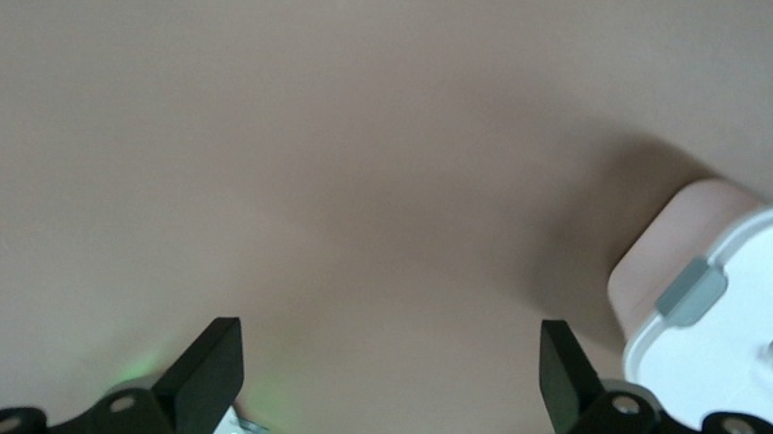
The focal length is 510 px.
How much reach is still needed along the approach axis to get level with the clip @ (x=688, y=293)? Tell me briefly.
The approach depth from the fingertips to the clip @ (x=688, y=293) is about 10.8 in.
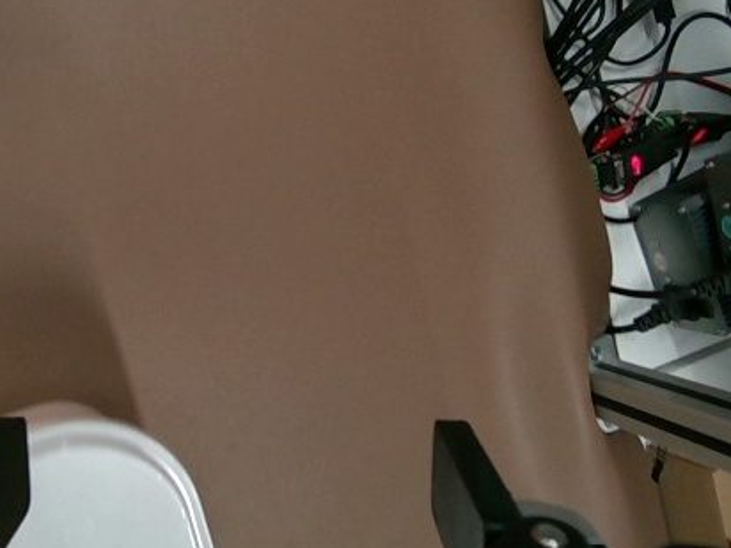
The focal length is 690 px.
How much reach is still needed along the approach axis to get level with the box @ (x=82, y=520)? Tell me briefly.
The approach depth from the fingertips to the box @ (x=82, y=520) is about 5.5 in.
